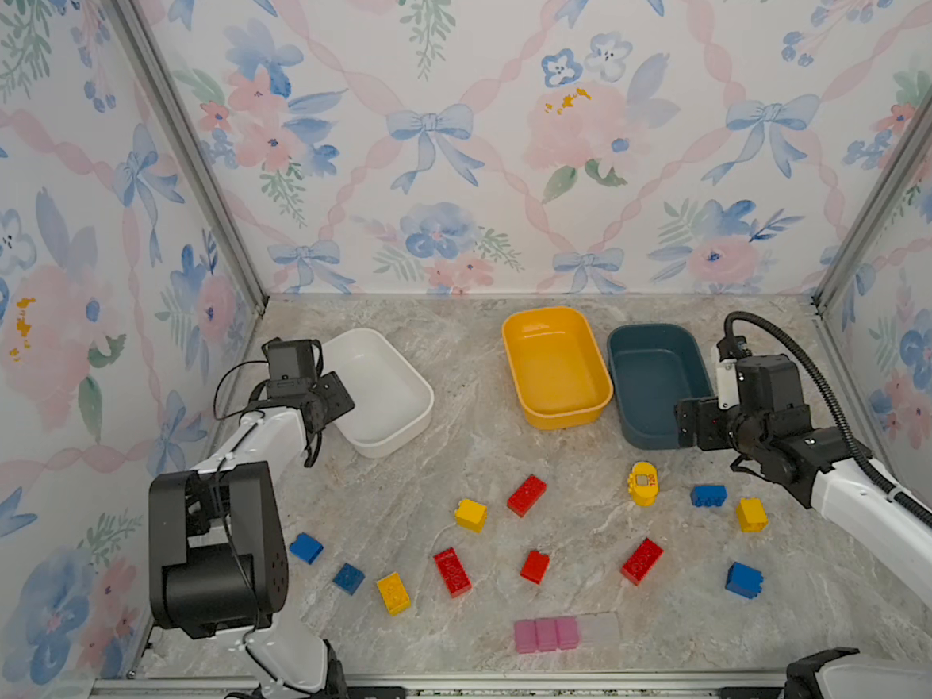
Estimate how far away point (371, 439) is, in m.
0.949
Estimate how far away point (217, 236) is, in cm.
110.0
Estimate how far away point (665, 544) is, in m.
0.906
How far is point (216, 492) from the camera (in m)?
0.515
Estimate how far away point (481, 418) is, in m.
1.050
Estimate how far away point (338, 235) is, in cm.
115.1
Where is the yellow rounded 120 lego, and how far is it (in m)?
(644, 475), 0.946 m
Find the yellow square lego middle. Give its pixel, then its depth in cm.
(469, 514), 90.9 cm
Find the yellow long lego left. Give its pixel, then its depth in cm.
(392, 585), 84.8 cm
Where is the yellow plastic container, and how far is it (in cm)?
(560, 375), 109.2 cm
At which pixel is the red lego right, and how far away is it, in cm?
(647, 551), 88.0 cm
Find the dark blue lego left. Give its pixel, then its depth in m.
(349, 578), 0.858 m
